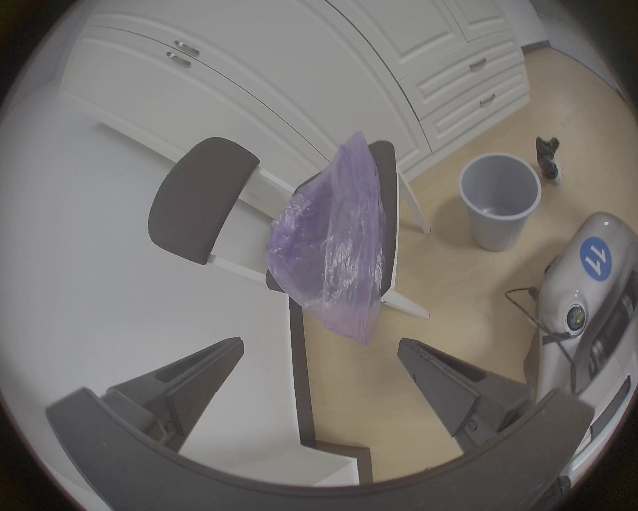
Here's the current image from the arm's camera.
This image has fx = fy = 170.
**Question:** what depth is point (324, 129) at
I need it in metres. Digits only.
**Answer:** 0.548

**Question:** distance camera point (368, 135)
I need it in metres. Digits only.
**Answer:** 0.575

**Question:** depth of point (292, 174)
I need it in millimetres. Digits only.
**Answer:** 684

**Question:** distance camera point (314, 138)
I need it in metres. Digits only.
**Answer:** 0.572

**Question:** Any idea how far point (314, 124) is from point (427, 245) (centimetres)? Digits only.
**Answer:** 62.3

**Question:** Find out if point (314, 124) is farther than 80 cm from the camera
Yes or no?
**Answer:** no

